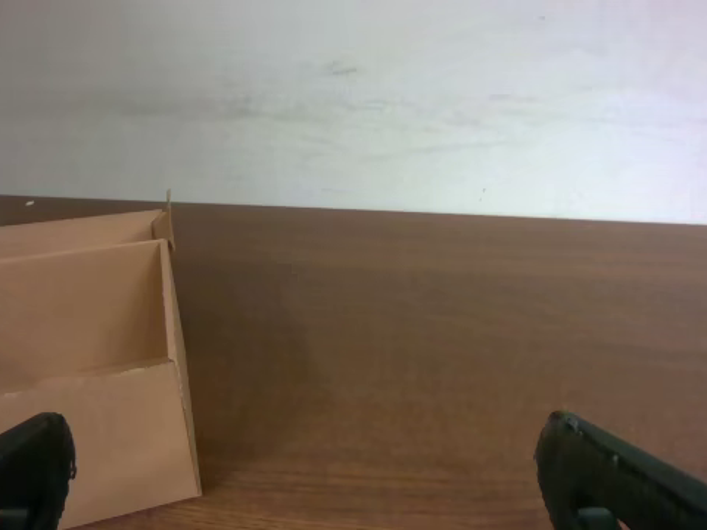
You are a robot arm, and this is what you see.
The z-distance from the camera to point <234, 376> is 35.1 cm.
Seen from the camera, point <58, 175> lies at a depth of 62.7 cm.
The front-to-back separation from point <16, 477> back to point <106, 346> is 26.9 cm.
